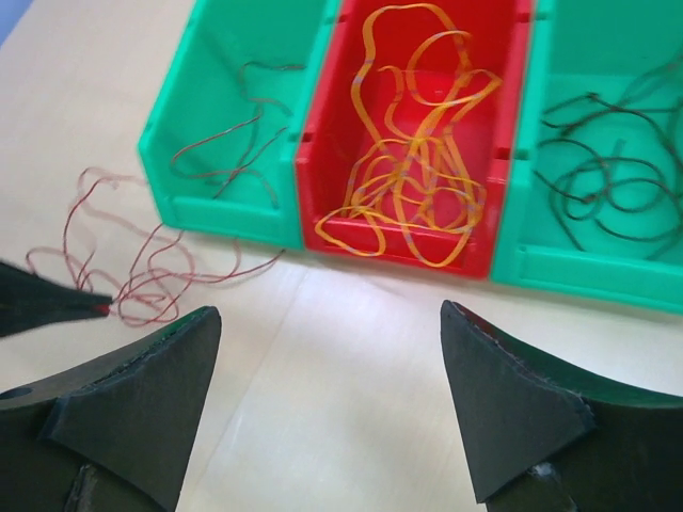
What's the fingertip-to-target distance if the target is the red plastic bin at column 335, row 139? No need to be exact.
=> 16 cm
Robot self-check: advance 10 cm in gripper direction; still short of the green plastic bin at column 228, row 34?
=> yes
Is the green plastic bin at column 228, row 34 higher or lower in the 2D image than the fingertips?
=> higher
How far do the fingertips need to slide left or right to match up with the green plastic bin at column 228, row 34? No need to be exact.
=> 9 cm to the left
